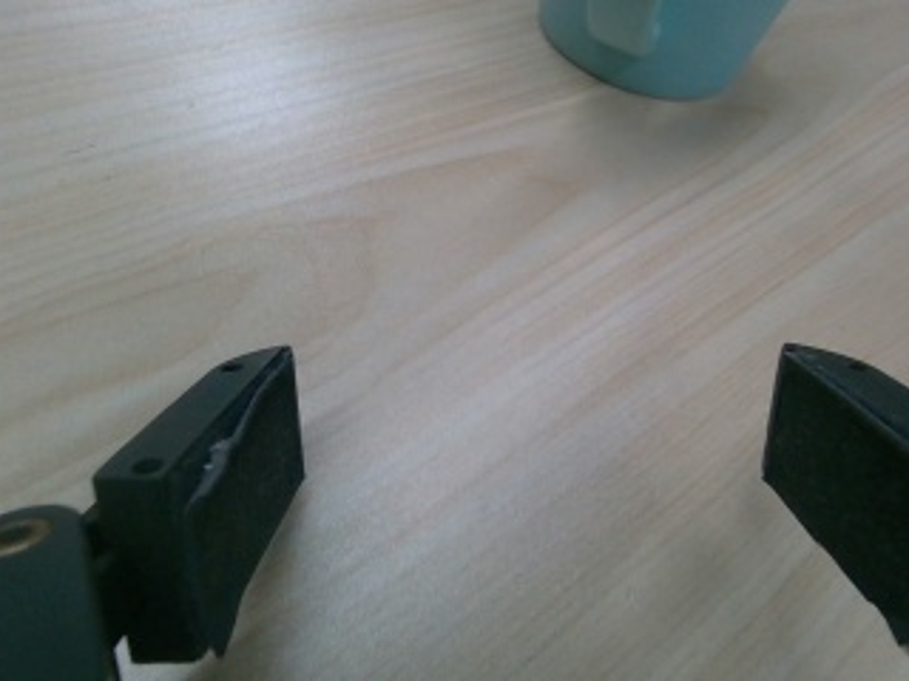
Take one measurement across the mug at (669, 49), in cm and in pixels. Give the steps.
Real size ≈ 5.5 cm
Opposite edges: (558, 49), (751, 49)
Apparent size = 751 − 558 = 193 px
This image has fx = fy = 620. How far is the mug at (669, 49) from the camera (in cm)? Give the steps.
Depth = focal length × real size ÷ apparent size = 620 × 5.5 ÷ 193 = 17.7 cm
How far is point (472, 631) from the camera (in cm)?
9.9
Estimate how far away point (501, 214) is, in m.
0.149
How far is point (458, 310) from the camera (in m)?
0.131
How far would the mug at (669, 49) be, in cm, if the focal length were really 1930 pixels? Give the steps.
Depth = focal length × real size ÷ apparent size = 1930 × 5.5 ÷ 193 = 55.0 cm
